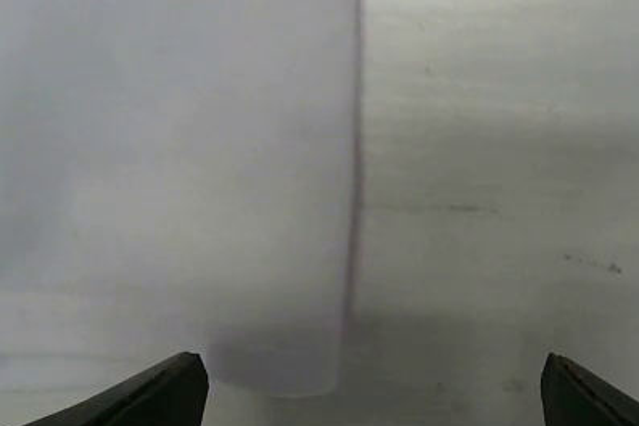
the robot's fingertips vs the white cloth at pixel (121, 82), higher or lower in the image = Lower.
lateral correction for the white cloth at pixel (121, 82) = Left.
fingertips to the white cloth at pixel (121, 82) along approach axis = 2.2 inches.
